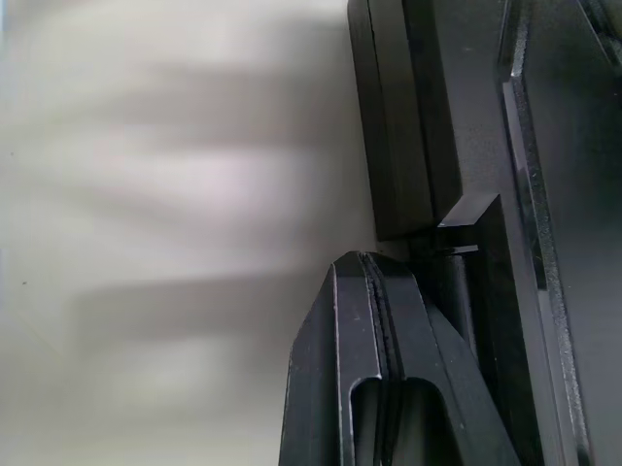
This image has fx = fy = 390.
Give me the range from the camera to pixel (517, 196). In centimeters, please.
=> About 7.3 cm from the camera.
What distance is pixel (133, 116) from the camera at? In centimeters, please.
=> 10.2 cm from the camera.
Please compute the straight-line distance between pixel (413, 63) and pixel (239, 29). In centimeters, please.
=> 5.7 cm or so.
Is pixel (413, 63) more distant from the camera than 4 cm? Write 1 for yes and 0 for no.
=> 1
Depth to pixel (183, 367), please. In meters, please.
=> I'd estimate 0.092 m.
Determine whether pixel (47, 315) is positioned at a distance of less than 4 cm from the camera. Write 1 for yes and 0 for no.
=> 0
